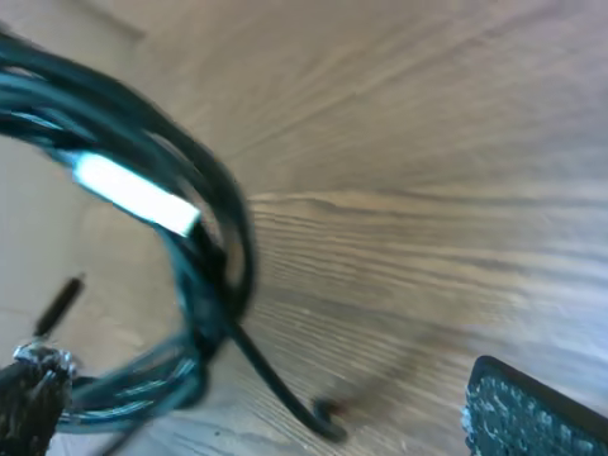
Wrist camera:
What distance separates the point at (x=481, y=393) from the camera?
a) 0.095 metres
b) 0.021 metres
c) 0.034 metres
d) 0.057 metres
a
How far off is the point at (x=599, y=302) from the point at (x=215, y=138)?
a) 1.503 metres
b) 0.373 metres
c) 0.186 metres
d) 0.749 metres
b
I'd like the distance from the camera to the point at (x=438, y=227).
a) 0.222 metres
b) 0.057 metres
c) 0.113 metres
d) 0.439 metres
a
What's the depth of the point at (x=469, y=295) in this frame?
a) 0.059 metres
b) 0.201 metres
c) 0.032 metres
d) 0.109 metres
b
